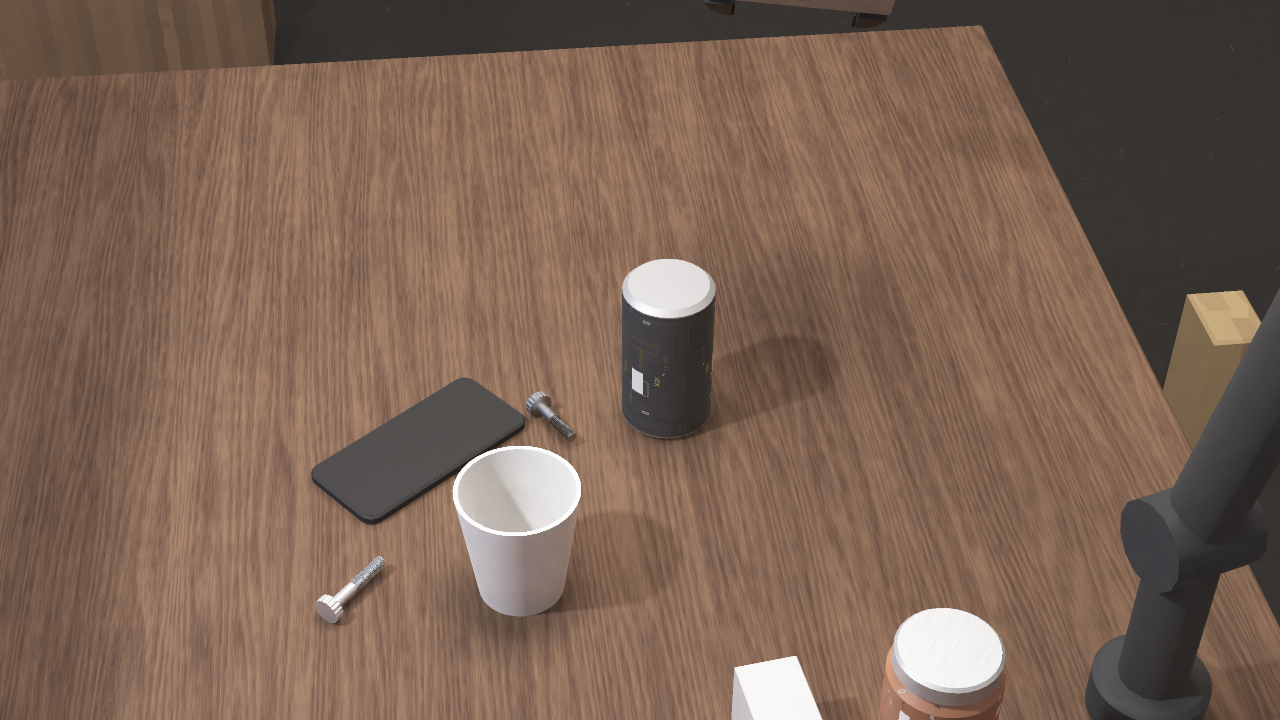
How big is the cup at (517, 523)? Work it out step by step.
Actual size ~ 11.2 cm
Edge pixels: (517, 446), (517, 615)
Size in the image = 615 - 446 = 169 px
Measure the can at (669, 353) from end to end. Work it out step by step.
Actual size ~ 13.2 cm
Edge pixels: (669, 259), (669, 437)
Size in the image = 437 - 259 = 178 px
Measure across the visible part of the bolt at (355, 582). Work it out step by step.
Actual size ~ 5.9 cm
Edge pixels: (321, 616), (381, 557)
Size in the image = sqrt((381 - 321)**2 + (616 - 557)**2) = 84 px
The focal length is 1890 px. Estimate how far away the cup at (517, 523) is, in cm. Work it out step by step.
Depth = focal length * actual size / size in the image = 1890 * 11.2 / 169 = 125.3 cm
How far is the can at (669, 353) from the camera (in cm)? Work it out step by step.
Depth = focal length * actual size / size in the image = 1890 * 13.2 / 178 = 140.2 cm
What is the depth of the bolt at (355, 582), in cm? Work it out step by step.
Depth = focal length * actual size / size in the image = 1890 * 5.9 / 84 = 132.8 cm
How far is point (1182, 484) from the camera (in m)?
1.05
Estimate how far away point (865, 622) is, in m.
1.25
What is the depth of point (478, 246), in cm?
156.4
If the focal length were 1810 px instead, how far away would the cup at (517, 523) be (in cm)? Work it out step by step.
Depth = focal length * actual size / size in the image = 1810 * 11.2 / 169 = 120.0 cm
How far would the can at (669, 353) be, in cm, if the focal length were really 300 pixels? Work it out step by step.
Depth = focal length * actual size / size in the image = 300 * 13.2 / 178 = 22.2 cm
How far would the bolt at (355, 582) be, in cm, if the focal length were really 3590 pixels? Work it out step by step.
Depth = focal length * actual size / size in the image = 3590 * 5.9 / 84 = 252.2 cm
